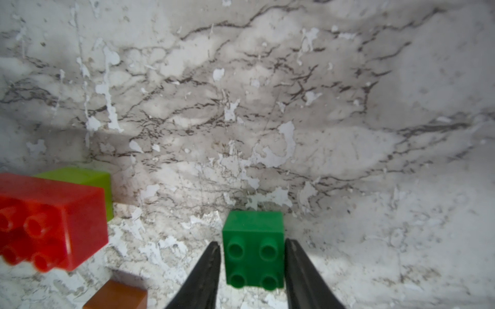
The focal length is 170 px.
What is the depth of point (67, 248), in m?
0.077
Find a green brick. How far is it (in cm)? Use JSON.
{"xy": [253, 230], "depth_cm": 8.5}
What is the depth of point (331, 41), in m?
0.084
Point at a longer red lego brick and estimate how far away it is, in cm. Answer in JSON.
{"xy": [54, 232], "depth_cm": 7.6}
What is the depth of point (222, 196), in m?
0.105
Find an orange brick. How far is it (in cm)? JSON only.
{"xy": [116, 295], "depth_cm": 11.9}
